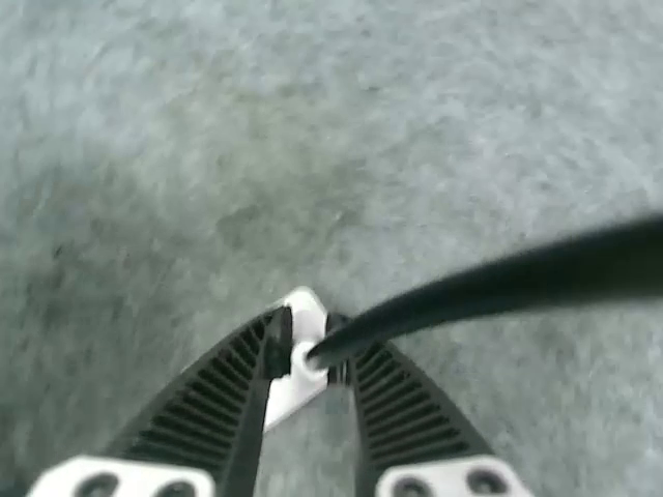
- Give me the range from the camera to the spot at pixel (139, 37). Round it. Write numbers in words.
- Seventeen centimetres.
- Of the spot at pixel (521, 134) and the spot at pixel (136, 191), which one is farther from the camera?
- The spot at pixel (521, 134).
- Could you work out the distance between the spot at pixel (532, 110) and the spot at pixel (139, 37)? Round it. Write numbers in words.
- Fifteen centimetres.
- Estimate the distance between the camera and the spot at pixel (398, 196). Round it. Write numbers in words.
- Eighteen centimetres.
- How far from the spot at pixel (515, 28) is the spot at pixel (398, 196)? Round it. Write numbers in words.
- Nine centimetres.
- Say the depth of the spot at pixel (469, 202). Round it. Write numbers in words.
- Eighteen centimetres.
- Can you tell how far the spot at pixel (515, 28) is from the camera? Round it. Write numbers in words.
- Twenty centimetres.
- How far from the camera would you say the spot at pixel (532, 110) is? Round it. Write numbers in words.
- Nineteen centimetres.
